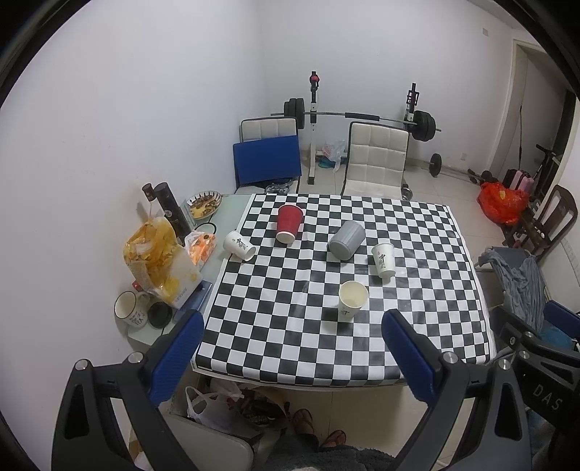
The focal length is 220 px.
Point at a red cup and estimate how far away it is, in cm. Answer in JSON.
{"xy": [288, 225], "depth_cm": 71.0}
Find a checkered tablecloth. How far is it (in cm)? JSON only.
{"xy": [290, 344], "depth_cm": 52.5}
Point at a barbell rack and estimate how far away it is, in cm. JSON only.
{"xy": [355, 116], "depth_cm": 179.6}
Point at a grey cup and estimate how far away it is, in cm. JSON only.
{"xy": [346, 240], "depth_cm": 63.7}
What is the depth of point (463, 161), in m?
2.19
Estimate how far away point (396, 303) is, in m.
0.57
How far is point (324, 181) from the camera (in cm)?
220.6
